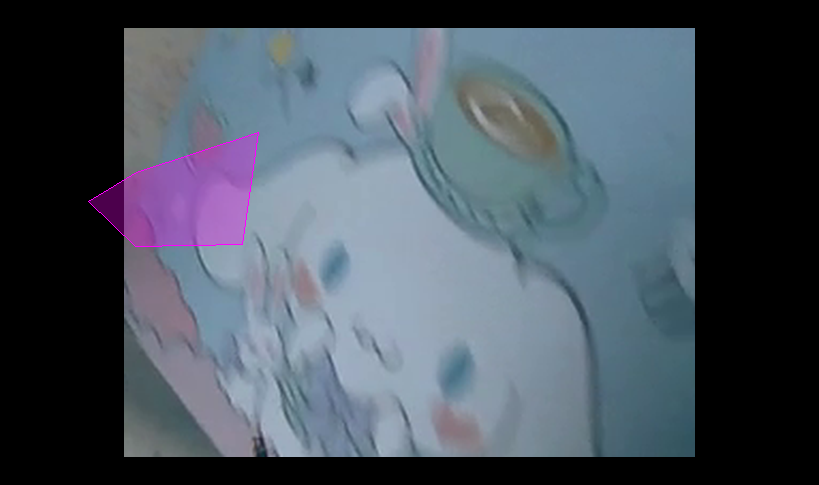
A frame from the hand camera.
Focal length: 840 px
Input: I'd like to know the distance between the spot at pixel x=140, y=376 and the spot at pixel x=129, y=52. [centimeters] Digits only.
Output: 15
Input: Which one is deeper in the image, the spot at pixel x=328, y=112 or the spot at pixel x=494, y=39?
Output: spot at pixel x=328, y=112
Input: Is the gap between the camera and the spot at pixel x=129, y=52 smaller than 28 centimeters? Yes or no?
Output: no
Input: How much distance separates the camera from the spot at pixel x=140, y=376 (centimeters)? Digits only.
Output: 32
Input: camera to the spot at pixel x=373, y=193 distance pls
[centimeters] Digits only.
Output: 15
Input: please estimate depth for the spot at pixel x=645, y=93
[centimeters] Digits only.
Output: 12
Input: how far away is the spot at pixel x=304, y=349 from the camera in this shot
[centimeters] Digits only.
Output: 15
